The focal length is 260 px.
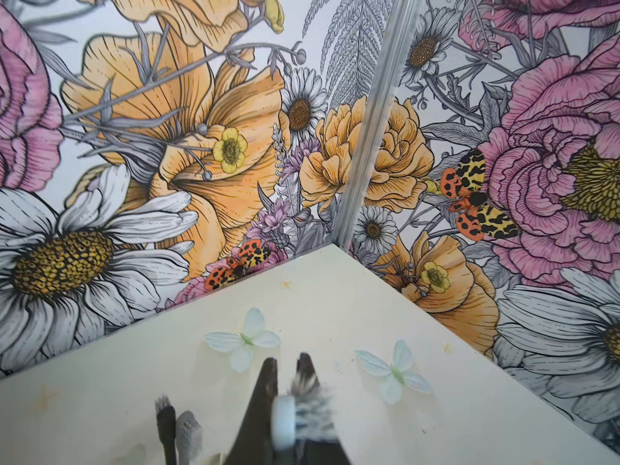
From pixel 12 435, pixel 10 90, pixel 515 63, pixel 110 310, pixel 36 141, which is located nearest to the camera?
pixel 10 90

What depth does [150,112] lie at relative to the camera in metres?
0.293

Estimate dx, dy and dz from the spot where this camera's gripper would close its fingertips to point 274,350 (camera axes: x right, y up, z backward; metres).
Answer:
(-0.050, -0.126, -0.318)

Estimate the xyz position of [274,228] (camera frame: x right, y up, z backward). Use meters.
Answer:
(-0.078, 0.009, -0.552)

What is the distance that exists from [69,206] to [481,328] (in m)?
0.711

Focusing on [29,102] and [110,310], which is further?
[110,310]

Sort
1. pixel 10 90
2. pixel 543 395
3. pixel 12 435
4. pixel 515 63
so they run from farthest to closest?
pixel 543 395 → pixel 515 63 → pixel 12 435 → pixel 10 90

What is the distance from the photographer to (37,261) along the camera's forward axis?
27.9 centimetres

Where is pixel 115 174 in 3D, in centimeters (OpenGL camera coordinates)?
(-23.7, 6.6, -29.5)

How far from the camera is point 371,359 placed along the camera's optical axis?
1.447 ft

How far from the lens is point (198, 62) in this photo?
0.307 meters

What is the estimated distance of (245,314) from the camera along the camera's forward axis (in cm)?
45.9

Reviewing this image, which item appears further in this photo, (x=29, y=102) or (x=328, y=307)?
(x=328, y=307)

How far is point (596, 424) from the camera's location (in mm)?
472

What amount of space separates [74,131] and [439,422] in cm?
56.3

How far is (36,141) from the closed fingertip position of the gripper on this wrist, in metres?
0.327

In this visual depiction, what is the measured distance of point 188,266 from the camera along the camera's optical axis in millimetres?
436

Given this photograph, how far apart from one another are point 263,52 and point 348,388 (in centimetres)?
46.8

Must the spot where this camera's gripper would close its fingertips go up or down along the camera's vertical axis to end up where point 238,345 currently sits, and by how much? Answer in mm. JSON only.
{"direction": "down", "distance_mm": 119}

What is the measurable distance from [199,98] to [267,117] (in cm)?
11.5

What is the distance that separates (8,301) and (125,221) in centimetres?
14.8

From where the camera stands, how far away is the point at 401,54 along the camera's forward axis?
52.6 cm

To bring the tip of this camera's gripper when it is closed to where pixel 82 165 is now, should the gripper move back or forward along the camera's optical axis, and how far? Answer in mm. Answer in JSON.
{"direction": "forward", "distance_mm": 173}

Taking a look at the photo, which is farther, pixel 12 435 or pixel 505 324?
pixel 505 324

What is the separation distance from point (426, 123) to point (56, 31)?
56.3cm

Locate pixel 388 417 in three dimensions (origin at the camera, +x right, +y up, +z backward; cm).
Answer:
(10.5, -23.6, -37.2)

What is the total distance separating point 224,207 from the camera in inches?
16.98
